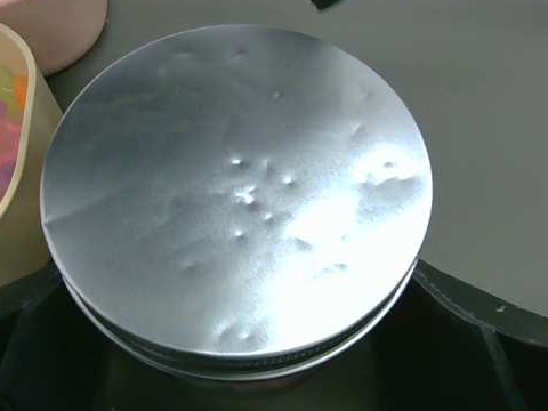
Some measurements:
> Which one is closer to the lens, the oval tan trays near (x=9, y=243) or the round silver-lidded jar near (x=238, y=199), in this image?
the round silver-lidded jar
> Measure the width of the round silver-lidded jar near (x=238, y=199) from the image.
around 7.5 cm
